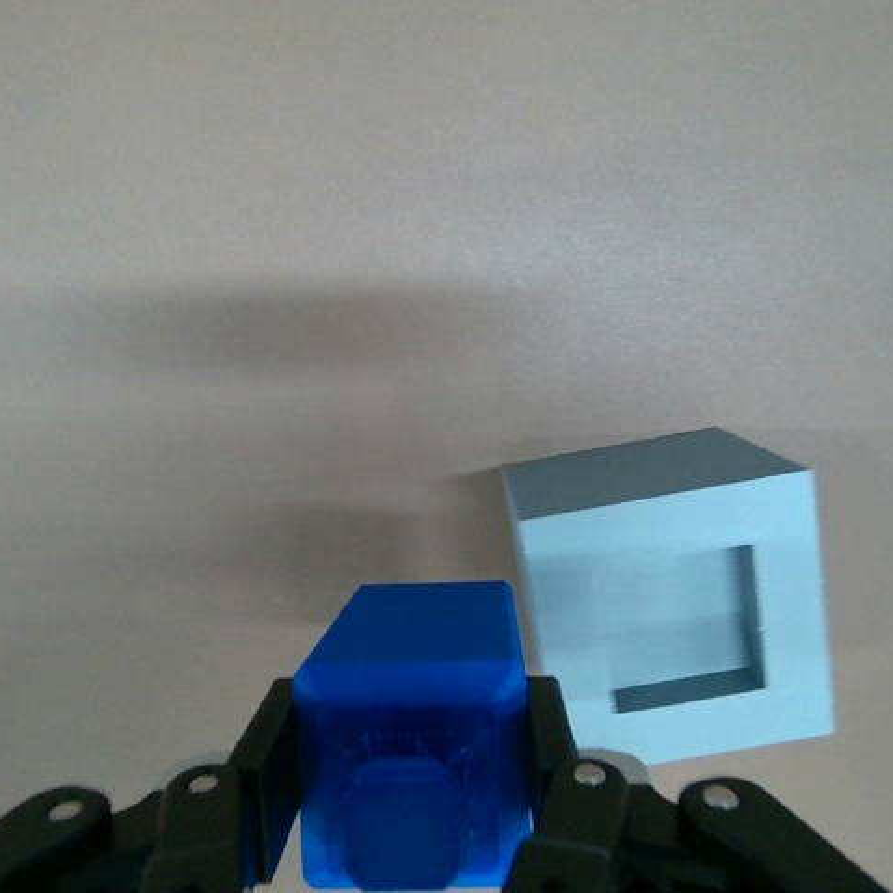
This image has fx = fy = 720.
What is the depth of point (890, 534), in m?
0.30
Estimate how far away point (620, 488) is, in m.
0.23
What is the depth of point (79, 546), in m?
0.30
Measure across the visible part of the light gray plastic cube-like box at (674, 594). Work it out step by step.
Real span ~ 11.2 cm
Endpoints: (653, 440), (697, 755)
Span in the image = sqrt((697 - 653)**2 + (755 - 440)**2) = 318 px
